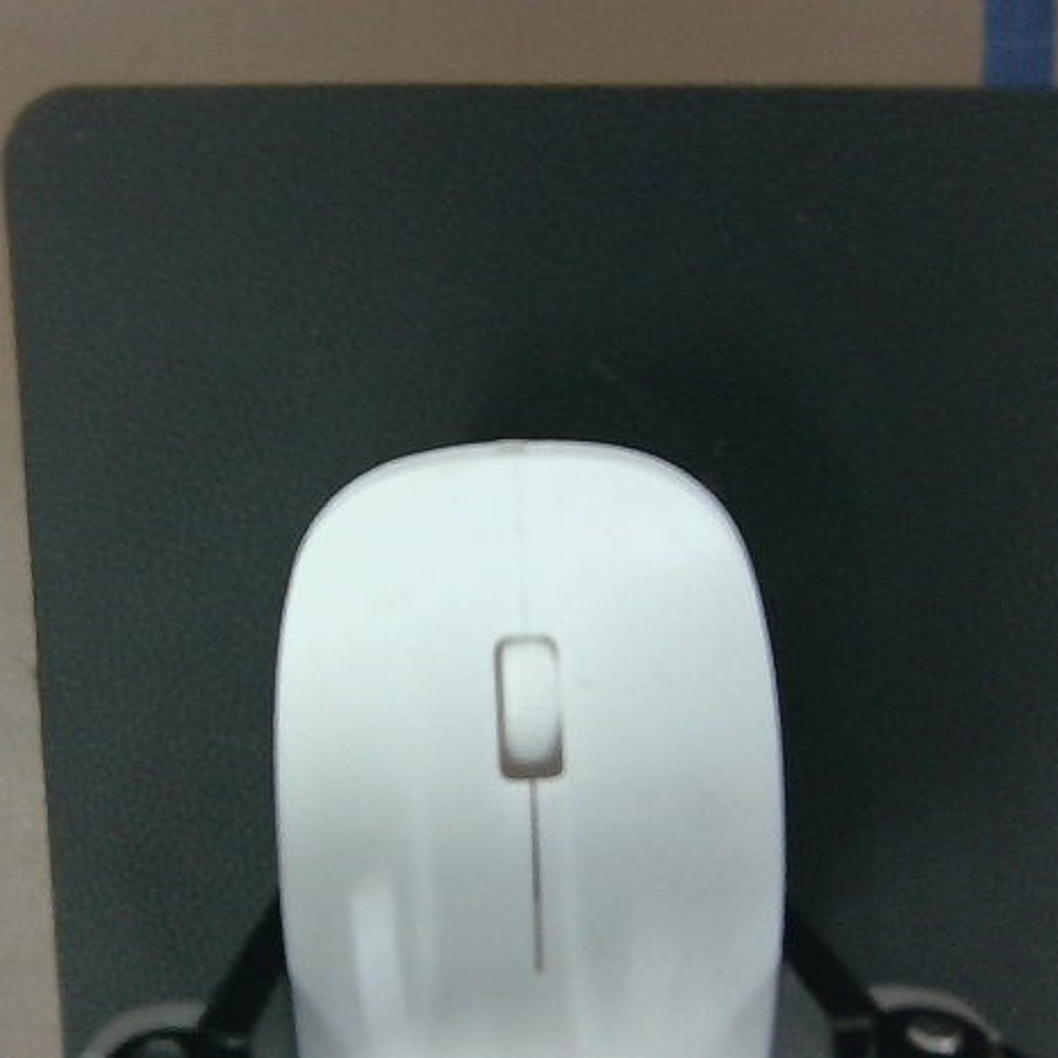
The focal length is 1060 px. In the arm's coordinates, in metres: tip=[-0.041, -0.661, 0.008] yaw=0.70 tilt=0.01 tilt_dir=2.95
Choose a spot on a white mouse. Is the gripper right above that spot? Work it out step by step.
White mouse: at (529, 845)
Where the gripper would land: (519, 926)
Error right in the image ≈ -0.001 m
Error up in the image ≈ 0.025 m
Image right, in the arm's axes = (cos(yaw), sin(yaw)) = (cos(0.70), sin(0.70)) = (0.765, 0.644)
Image up, in the arm's axes = (-sin(yaw), cos(yaw)) = (-0.644, 0.765)
Move = error right × image right + error up × image up = -0.001 × (0.765, 0.644) + 0.025 × (-0.644, 0.765) = (-0.017, 0.018) m
Target = tip + move = (-0.041, -0.661) + (-0.017, 0.018) = (-0.058, -0.643) m
Length of the move = √((-0.017)² + 0.018²) = 0.025 m
Lined up (within 0.02 m)? 0.025 ≥ 0.02, so no
